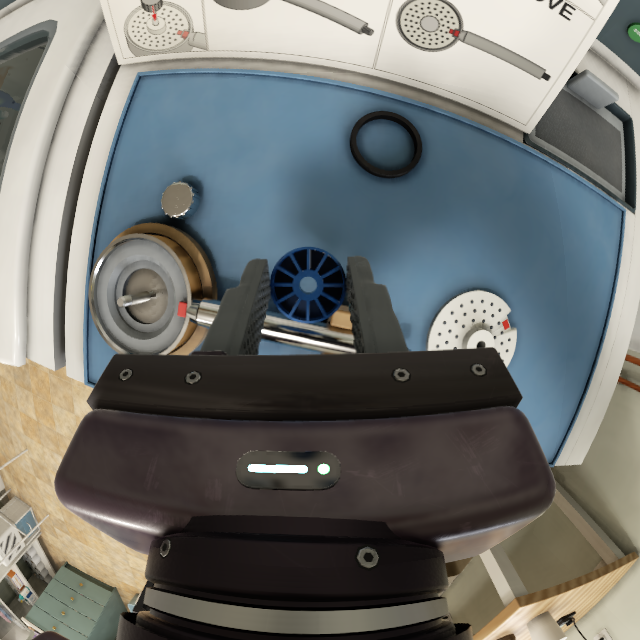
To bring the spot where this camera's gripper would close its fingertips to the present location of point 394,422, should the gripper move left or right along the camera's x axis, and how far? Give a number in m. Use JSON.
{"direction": "right", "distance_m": 0.022}

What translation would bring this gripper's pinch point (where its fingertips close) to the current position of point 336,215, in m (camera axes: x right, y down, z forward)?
(0.019, -0.057, 0.071)

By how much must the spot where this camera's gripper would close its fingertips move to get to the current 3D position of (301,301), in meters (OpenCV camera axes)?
(-0.004, 0.014, 0.010)

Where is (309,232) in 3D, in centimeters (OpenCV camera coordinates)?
(-0.8, -6.7, 23.6)

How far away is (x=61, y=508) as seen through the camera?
1.41 meters

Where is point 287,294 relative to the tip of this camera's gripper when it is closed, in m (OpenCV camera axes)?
(-0.011, 0.010, 0.009)

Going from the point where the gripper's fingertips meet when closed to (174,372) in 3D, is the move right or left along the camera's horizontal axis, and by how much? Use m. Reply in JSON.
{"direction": "left", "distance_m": 0.031}

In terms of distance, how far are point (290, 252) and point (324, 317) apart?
0.04 m

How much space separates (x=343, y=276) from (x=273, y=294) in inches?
1.48

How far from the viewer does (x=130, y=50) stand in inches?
7.44

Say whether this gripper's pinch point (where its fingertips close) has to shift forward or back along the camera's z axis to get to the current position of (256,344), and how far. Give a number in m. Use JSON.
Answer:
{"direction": "back", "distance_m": 0.039}

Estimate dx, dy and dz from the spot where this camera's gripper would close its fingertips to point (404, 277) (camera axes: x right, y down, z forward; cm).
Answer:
(7.3, -1.0, 8.0)

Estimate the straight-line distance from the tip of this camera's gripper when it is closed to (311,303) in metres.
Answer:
0.02

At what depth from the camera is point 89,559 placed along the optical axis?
1.52 meters

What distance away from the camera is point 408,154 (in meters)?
0.22

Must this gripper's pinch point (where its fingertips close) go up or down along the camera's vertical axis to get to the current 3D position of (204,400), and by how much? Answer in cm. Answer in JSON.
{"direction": "down", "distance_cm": 4.2}

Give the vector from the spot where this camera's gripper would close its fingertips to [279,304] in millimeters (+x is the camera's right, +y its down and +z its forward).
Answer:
(-15, 16, 6)

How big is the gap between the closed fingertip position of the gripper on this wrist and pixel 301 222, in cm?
8.9

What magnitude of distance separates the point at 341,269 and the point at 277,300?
0.125ft

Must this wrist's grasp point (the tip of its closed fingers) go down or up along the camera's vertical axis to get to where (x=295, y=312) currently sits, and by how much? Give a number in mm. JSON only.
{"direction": "down", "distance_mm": 20}
